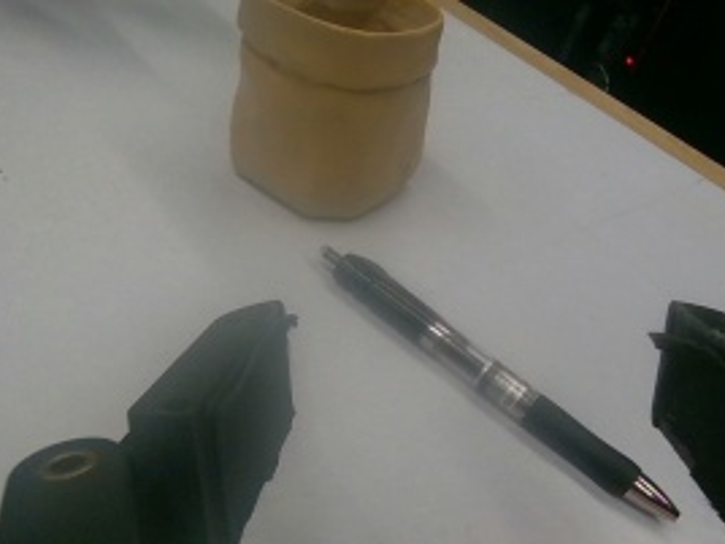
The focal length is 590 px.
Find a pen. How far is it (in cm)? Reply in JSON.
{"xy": [534, 412], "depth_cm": 18.8}
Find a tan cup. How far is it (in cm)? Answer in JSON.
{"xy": [328, 106], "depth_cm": 20.7}
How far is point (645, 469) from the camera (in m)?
0.195
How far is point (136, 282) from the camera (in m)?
0.193
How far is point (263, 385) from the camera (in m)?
0.085
